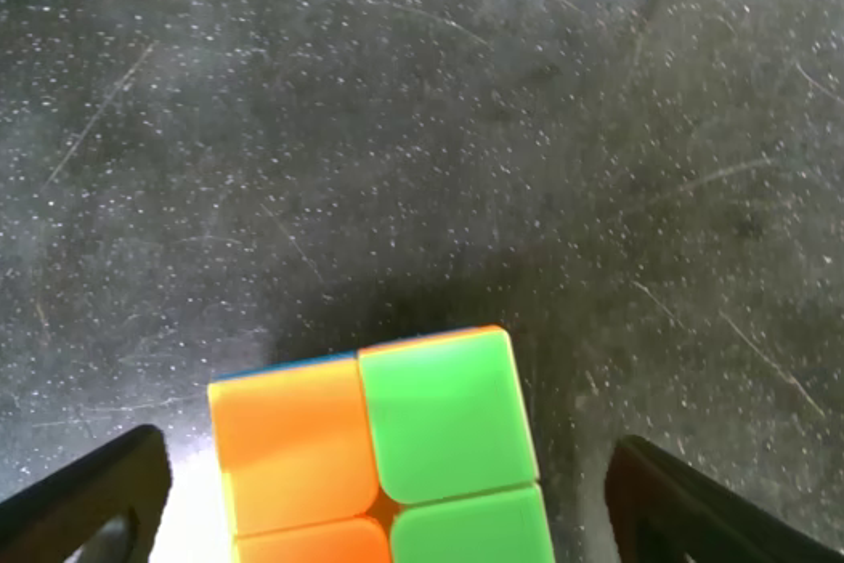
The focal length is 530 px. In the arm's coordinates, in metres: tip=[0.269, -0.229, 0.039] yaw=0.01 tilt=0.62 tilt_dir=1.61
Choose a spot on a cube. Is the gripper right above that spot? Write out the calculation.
Cube: pixel (377, 451)
Spot straight below the gripper: (390, 440)
Offset right in the picture ≈ -0.002 m
Offset up in the picture ≈ 0.001 m
Picture right, in the arm's axes = (cos(yaw), sin(yaw)) = (cos(0.01), sin(0.01)) = (1.000, 0.010)
Picture up, in the arm's axes = (-sin(yaw), cos(yaw)) = (-0.010, 1.000)
Move = offset right × picture right + offset up × picture up = -0.002 × (1.000, 0.010) + 0.001 × (-0.010, 1.000) = (-0.002, 0.001) m
Goal = tip + move = (0.269, -0.229) + (-0.002, 0.001) = (0.267, -0.228) m
Length of the move = √((-0.002)² + 0.001²) = 0.002 m
Lined up (within 0.02 m)? 0.002 < 0.02, so yes
